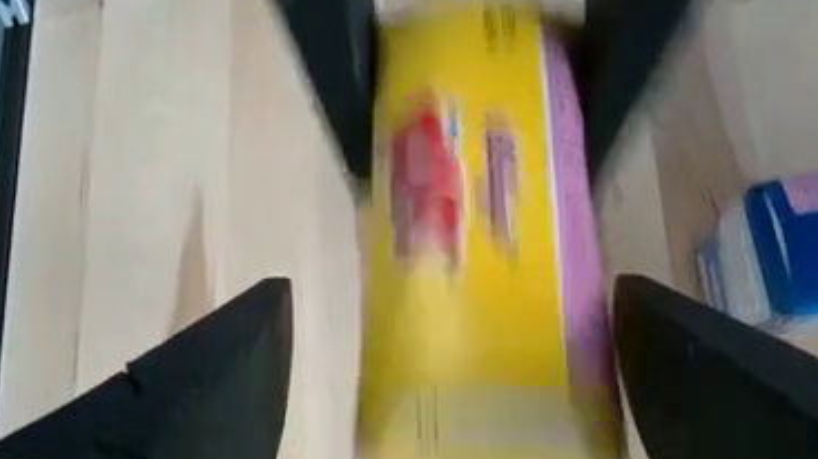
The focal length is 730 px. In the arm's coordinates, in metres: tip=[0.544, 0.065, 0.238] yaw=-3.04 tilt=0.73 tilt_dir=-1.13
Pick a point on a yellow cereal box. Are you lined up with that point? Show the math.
Yellow cereal box: at (484, 382)
Going straight down, the gripper lands at: (462, 305)
Error right in the picture ≈ 0.006 m
Error up in the picture ≈ -0.012 m
Picture right, in the arm's axes = (cos(yaw), sin(yaw)) = (cos(-3.04), sin(-3.04)) = (-0.995, -0.101)
Picture up, in the arm's axes = (-sin(yaw), cos(yaw)) = (0.101, -0.995)
Move = error right * picture right + error up * picture up = 0.006 * (-0.995, -0.101) + (-0.012) * (0.101, -0.995) = (-0.007, 0.011) m
Target = tip + move = (0.544, 0.065) + (-0.007, 0.011) = (0.537, 0.076) m
Length of the move = sqrt((-0.007)^2 + 0.011^2) = 0.013 m
Lined up (within 0.02 m)? 0.013 < 0.02, so yes
